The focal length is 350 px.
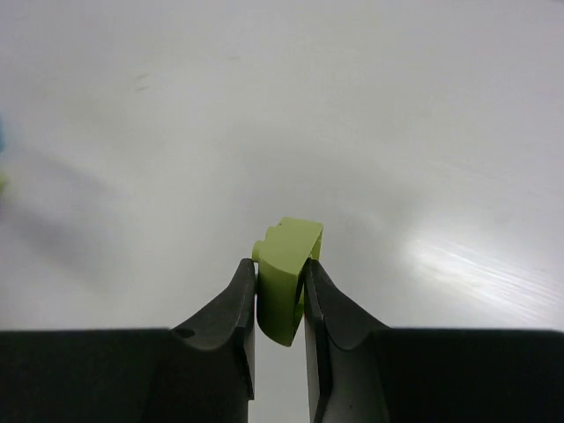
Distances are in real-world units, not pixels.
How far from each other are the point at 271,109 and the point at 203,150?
100 mm

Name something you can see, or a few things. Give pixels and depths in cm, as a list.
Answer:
- yellow-green lego (286, 269): 11.7 cm
- blurred cyan lego (2, 137): 52.9 cm

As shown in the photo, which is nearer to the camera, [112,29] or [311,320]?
[311,320]

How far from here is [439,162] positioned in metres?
0.359

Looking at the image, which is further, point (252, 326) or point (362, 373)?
point (252, 326)

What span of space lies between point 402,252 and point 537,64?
0.746 feet

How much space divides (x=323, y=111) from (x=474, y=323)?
0.275 metres

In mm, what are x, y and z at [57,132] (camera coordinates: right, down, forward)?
(-336, -121, 499)

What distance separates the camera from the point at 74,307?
1.576 feet

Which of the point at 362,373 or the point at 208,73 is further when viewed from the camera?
the point at 208,73

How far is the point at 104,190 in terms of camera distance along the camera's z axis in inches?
18.62

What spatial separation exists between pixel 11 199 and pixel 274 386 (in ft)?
1.567

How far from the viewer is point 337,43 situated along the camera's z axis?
392 millimetres

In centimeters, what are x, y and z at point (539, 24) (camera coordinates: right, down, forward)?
(24.8, -18.9, 33.9)

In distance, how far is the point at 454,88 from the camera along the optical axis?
14.08 inches

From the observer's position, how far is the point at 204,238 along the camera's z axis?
429mm

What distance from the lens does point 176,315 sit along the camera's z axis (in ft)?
1.431

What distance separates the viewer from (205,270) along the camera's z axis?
42.7 centimetres
